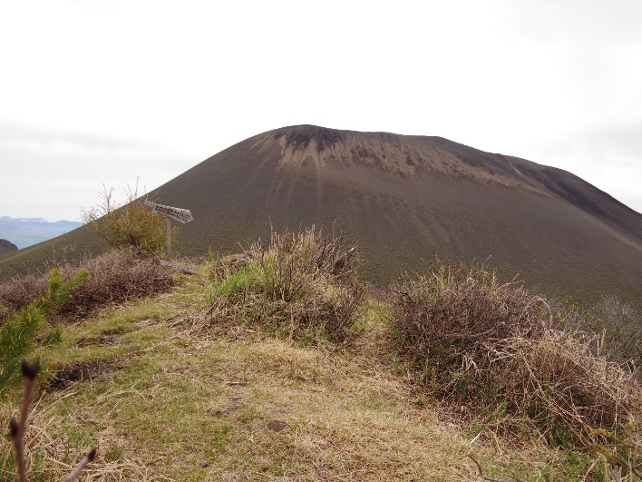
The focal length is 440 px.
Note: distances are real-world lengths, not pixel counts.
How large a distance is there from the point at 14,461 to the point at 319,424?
212cm

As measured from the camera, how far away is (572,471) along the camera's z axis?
12.1ft

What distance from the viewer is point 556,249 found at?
58274 mm

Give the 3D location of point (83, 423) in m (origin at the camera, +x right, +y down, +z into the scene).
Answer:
(-1.89, 1.45, 3.45)

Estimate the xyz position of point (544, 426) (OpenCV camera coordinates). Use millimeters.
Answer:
(2279, 1886, 4466)

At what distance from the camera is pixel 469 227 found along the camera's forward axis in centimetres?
6213

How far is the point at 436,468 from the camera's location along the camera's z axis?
3171 millimetres

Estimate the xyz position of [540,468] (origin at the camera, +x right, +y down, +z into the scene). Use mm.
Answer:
(1870, 1936, 3725)

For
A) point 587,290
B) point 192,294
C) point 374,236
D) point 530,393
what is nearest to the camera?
point 530,393

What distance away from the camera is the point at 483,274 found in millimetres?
6644

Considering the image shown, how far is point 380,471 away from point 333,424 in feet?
1.99

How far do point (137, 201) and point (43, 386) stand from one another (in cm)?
1250

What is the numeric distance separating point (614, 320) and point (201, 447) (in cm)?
2706

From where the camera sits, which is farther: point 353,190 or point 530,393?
point 353,190

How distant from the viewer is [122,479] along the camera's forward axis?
283 centimetres

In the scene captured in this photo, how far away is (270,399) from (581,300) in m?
49.2

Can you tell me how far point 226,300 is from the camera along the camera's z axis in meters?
6.22

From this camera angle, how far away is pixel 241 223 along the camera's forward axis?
5730cm

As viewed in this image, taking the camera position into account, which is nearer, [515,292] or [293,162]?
[515,292]

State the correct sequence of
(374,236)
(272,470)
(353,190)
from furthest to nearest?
(353,190) > (374,236) > (272,470)

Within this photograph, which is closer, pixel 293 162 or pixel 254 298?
pixel 254 298

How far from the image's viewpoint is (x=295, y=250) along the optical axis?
7.58 m

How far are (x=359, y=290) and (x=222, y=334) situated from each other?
2262 mm
